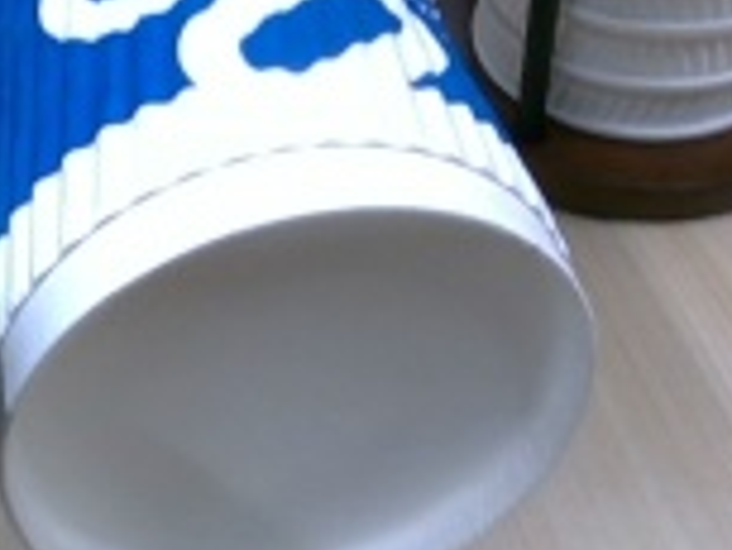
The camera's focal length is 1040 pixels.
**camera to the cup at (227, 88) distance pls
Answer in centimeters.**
roughly 9.6 cm

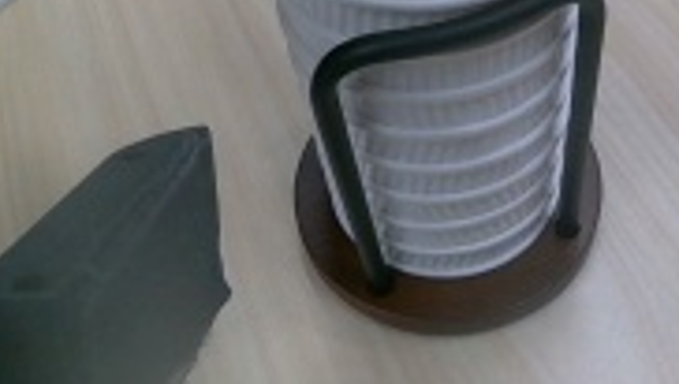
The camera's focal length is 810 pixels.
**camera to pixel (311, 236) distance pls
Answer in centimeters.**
roughly 28.0 cm

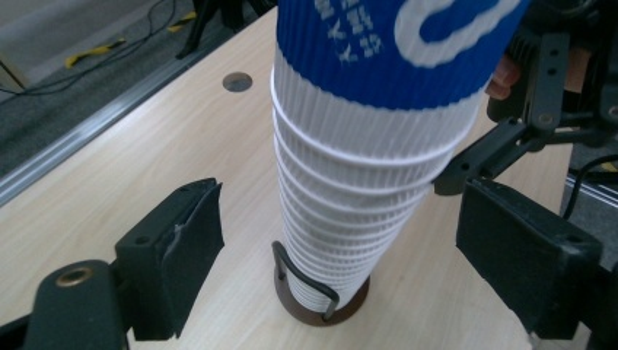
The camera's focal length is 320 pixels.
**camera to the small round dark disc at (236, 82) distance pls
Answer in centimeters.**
roughly 52.9 cm

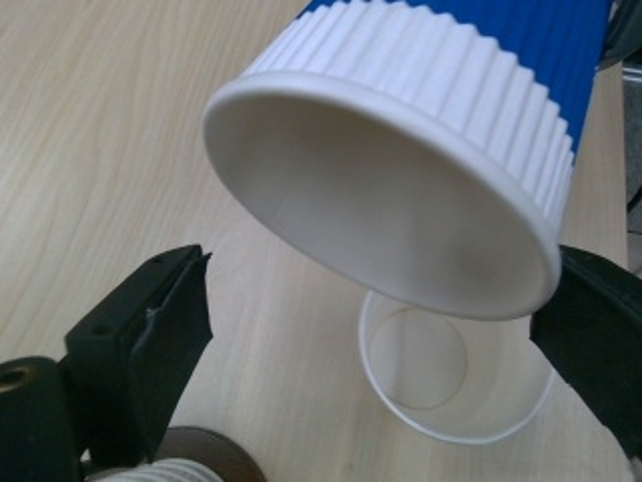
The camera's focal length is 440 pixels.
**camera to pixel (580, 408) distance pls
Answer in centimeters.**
roughly 24.2 cm

